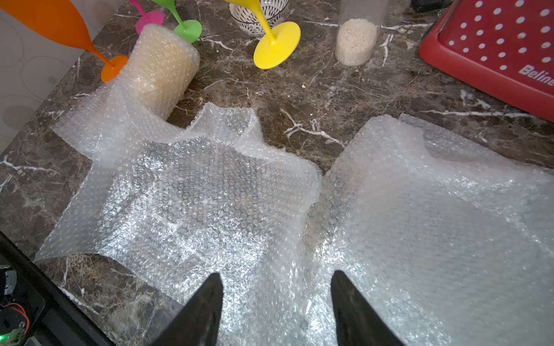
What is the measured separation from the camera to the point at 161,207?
0.32 meters

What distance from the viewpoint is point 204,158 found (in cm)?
33.7

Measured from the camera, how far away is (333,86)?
33.9 centimetres

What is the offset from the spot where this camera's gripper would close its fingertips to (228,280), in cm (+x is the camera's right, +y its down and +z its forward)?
(-6.7, 9.2, 17.8)

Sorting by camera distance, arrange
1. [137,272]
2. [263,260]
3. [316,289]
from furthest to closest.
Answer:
[137,272], [263,260], [316,289]

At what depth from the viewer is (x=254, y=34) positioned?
35.8 cm

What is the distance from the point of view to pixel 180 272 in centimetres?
28.7

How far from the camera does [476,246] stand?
0.24 meters

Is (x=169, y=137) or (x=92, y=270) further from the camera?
(x=92, y=270)

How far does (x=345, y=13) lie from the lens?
0.927 ft

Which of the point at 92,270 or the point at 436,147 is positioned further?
the point at 92,270

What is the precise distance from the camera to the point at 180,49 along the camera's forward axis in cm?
32.9

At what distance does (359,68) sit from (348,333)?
370 mm

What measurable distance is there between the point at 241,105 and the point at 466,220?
36.7 centimetres

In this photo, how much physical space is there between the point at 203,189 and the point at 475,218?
37.9 cm

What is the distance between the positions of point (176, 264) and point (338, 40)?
0.42 m

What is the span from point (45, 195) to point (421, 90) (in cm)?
69.8

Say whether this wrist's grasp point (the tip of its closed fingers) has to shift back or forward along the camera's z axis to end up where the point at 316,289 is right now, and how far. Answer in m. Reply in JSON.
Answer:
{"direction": "forward", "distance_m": 0.155}

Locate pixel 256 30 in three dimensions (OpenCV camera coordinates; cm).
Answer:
(-3.4, -23.6, 34.7)

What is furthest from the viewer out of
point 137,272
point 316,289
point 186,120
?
point 186,120

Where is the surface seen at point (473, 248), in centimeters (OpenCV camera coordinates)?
(24.0, 8.6, 23.6)

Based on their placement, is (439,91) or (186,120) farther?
(186,120)

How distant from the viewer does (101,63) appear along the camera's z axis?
461mm

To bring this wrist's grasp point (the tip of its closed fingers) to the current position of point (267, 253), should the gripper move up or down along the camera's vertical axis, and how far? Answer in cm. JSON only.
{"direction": "down", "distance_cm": 5.6}

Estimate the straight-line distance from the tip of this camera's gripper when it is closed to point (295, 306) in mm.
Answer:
191

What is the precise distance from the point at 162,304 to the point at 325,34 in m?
0.51

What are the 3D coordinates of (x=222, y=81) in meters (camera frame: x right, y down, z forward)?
(-0.105, -0.167, 0.384)
